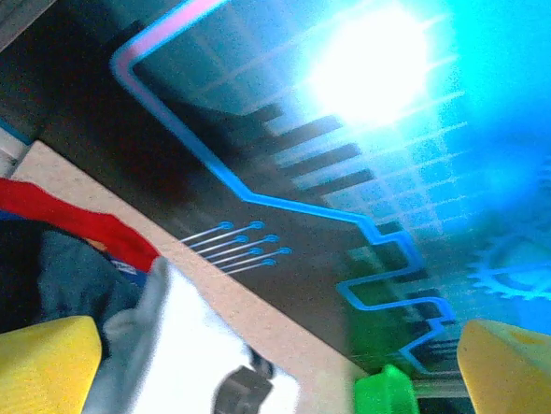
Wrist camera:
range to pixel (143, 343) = 23.4 centimetres.
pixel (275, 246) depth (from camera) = 53.6 centimetres.
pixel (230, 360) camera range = 29.9 centimetres.
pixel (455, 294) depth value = 62.1 centimetres.
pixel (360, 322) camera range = 74.8 centimetres.
